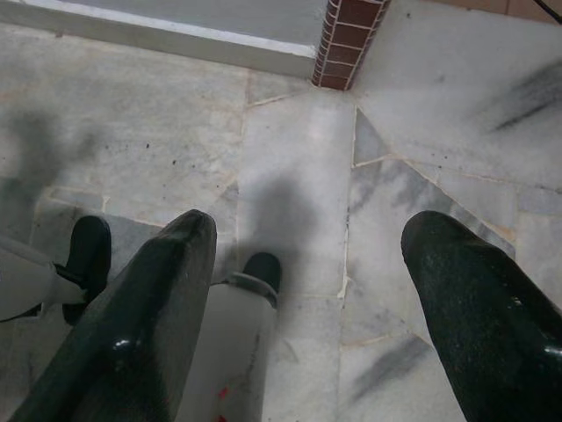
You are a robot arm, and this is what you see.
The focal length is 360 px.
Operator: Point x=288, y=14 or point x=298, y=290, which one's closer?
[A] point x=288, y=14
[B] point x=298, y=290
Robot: A
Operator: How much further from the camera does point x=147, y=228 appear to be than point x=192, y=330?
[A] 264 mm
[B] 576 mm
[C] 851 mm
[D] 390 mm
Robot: B
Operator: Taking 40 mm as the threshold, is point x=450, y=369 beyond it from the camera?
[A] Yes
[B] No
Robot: A
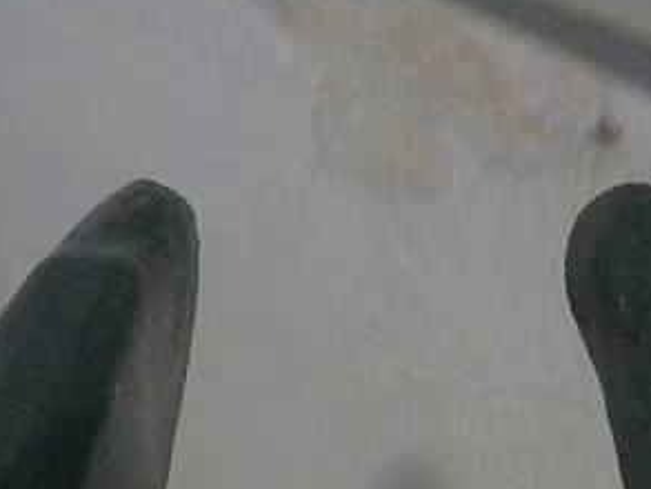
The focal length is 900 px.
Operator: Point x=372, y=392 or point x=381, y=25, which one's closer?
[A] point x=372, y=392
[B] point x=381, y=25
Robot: B
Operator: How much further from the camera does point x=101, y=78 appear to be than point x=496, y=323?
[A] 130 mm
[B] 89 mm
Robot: B
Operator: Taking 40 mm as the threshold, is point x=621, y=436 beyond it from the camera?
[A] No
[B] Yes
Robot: B
